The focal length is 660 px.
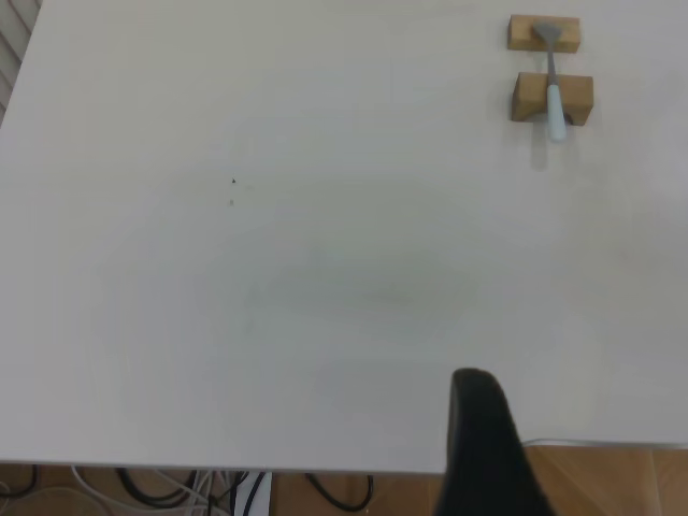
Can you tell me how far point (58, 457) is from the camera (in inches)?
18.32

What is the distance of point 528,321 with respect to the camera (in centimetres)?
49.3

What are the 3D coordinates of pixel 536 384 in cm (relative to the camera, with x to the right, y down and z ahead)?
(13.3, 8.5, 47.3)

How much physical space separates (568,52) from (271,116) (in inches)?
10.83

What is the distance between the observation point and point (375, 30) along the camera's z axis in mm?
627

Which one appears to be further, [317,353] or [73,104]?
[73,104]

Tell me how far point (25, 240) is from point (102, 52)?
20.4 centimetres

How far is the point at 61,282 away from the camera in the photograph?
1.721ft

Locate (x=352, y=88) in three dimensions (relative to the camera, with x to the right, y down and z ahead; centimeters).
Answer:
(0.1, -16.1, 59.8)

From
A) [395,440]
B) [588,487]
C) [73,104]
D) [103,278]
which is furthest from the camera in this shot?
[588,487]

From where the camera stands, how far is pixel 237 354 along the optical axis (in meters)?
0.492

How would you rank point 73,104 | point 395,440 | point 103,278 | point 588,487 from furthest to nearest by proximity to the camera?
point 588,487 → point 73,104 → point 103,278 → point 395,440

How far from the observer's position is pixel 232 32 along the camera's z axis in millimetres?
634

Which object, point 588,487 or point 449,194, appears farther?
point 588,487

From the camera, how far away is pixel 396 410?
0.469m

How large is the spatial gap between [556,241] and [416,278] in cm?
11.5

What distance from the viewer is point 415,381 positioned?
0.477 meters

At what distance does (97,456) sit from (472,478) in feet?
1.428

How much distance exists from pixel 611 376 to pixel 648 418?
36 mm

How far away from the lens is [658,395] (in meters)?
0.466

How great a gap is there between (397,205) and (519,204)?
0.099 m

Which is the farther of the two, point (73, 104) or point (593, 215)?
point (73, 104)

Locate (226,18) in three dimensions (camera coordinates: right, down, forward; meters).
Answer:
(-0.121, -0.239, 0.642)
